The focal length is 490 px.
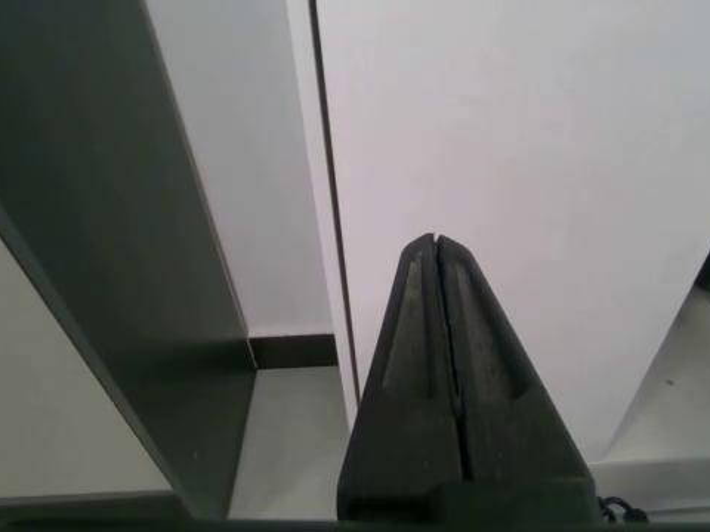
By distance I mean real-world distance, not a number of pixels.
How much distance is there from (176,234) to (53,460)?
202 mm

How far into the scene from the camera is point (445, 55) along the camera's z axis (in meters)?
0.201

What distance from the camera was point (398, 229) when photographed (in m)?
0.258

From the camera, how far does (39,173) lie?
28.3 centimetres

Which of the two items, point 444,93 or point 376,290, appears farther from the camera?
point 376,290

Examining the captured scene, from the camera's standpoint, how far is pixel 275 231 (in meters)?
0.547

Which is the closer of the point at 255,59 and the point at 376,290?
the point at 376,290

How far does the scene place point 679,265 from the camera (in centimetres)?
27.3

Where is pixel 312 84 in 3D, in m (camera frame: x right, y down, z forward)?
(-0.017, -0.076, 0.211)

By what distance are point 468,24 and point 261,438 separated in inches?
21.50

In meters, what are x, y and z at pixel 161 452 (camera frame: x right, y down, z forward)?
(-0.155, 0.151, 0.410)

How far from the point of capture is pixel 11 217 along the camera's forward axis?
0.262 meters

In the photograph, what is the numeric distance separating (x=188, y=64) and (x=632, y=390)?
1.467ft

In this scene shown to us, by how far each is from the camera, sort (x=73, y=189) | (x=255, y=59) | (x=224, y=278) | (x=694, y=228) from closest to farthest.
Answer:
(x=694, y=228)
(x=73, y=189)
(x=255, y=59)
(x=224, y=278)

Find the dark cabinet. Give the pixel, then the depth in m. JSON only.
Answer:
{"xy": [56, 220], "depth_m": 0.295}

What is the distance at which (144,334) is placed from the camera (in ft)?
1.274

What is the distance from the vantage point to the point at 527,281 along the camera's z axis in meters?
0.281

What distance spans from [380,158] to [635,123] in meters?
0.119
